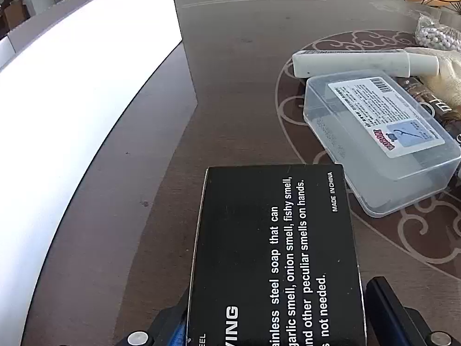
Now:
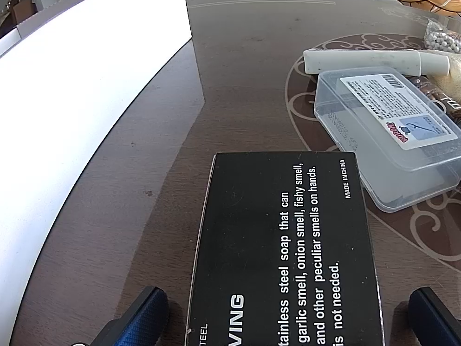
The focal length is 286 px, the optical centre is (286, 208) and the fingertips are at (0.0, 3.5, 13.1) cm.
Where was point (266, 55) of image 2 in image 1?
[256, 57]
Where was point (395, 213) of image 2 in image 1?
[383, 218]
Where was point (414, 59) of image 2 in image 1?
[403, 60]
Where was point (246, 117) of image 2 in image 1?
[236, 123]
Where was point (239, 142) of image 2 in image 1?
[231, 150]
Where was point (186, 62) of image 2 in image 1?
[177, 66]
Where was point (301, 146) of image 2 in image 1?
[291, 153]
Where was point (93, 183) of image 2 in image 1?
[90, 193]
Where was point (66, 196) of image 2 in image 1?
[65, 208]
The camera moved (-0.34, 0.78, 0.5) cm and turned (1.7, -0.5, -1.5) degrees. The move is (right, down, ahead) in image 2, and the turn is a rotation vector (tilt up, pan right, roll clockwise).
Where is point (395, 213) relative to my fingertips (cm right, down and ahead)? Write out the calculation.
Match in image 1: (383, 218)
Lens distortion: small
With the camera's turn undone = (383, 218) rotated by (-1.7, 0.5, 1.5) degrees = (386, 229)
Parallax in y = 229 − 213 = 16 px
Pixels from centre = 229 − 208 = 21 px
Depth = (focal length × move down − pixels from centre × move ahead) ÷ parallax = (286 × 0.78 − 21 × 0.5) ÷ 16 = (223.08 − 10.5) ÷ 16 = 212.58 ÷ 16 = 13.3 cm
Right of the camera ≈ 5.3 cm
Down from the camera ≈ 0.3 cm
Offset = (right, down, depth) − fingertips = (5.3, 0.3, 13.3) − (0.0, 3.5, 13.1) = (5.3, -3.2, 0.2) cm
If I closed now, would that point be between the fingertips? no
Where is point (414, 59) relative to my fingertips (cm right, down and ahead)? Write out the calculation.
Match in image 1: (403, 60)
Lens distortion: too large to triangulate
Depth by eye ≈ 16.0 cm
Right of the camera ≈ 8.7 cm
Down from the camera ≈ -10.1 cm
Offset = (right, down, depth) − fingertips = (8.7, -10.1, 16.0) − (0.0, 3.5, 13.1) = (8.7, -13.6, 2.9) cm
If I closed now, would that point be between the fingertips? no
